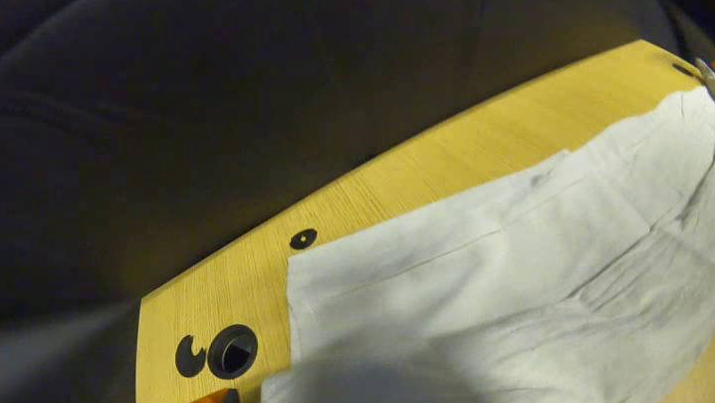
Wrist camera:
From the viewpoint of this photo, pixel 101,247 is 19.6 centimeters away.
From the viewpoint of this photo, the trousers near 521,282 is 17.1 centimeters away.
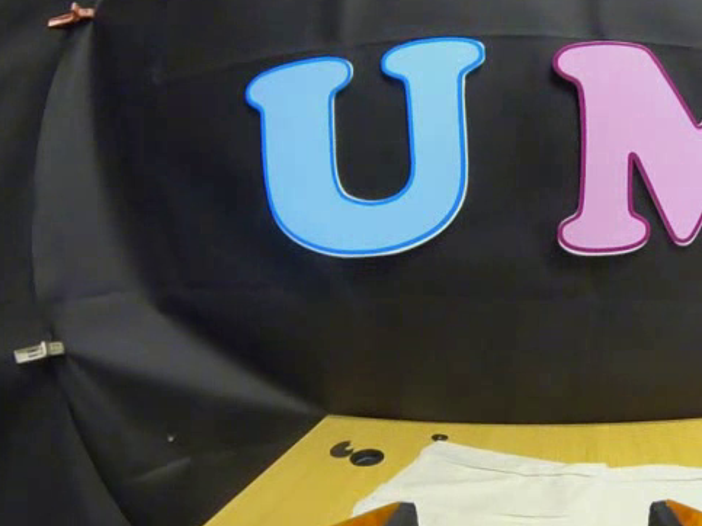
From the viewpoint of this photo, the black cloth wall near 539,336 is 56.4 centimeters away.
From the viewpoint of this photo, pixel 478,77 is 50.8 centimeters away.
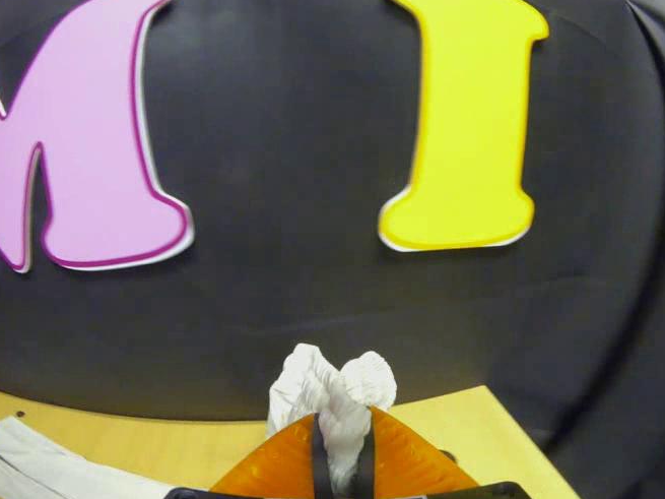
From the viewpoint of this photo, pixel 355,221 is 30.5 centimeters away.
From the viewpoint of this photo, pixel 554,181 is 32.7 centimeters away.
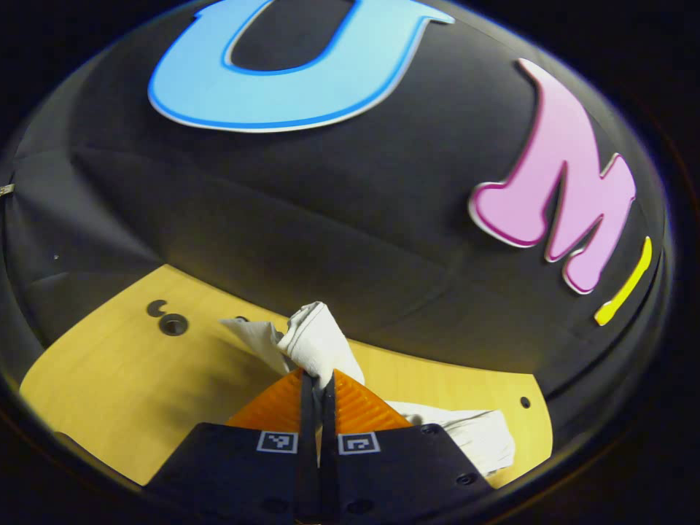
From the viewpoint of this photo, pixel 366,117 is 16.0 centimeters away.
From the viewpoint of this photo, pixel 160,247 is 31.8 centimeters away.
